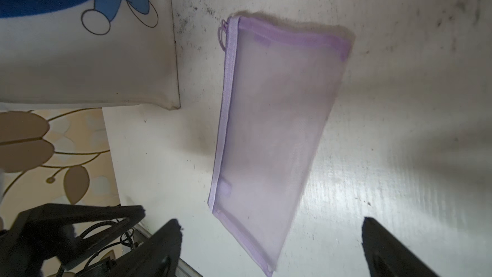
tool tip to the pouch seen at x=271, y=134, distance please 9.4 cm
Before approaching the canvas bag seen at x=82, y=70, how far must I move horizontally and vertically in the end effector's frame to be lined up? 20.7 cm to the left and 4.5 cm up
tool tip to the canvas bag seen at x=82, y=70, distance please 25.7 cm
